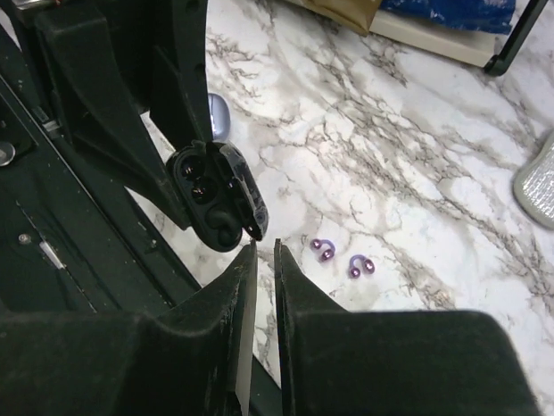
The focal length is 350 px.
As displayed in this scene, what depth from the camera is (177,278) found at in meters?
0.381

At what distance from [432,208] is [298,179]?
173mm

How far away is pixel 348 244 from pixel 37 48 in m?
0.341

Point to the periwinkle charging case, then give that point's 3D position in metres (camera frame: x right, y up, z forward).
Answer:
[219,117], at (-0.066, 0.105, 0.407)

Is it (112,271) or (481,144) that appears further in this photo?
(481,144)

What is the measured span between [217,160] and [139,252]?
9.25 inches

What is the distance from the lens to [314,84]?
463 mm

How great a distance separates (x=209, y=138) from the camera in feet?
0.655

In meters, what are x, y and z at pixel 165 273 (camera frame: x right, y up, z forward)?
(-0.121, -0.071, 0.380)

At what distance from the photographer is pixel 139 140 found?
0.563 ft

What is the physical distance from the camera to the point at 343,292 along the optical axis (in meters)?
0.397

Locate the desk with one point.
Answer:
[419,170]

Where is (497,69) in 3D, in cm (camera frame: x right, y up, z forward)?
(31.0, 19.5, 48.5)

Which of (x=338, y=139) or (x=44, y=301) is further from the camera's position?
(x=338, y=139)

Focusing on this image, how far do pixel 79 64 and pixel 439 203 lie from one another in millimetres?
419

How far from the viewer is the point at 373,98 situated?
469 mm

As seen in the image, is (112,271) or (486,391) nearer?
(486,391)

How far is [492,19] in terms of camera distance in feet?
1.379

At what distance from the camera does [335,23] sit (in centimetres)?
49.4
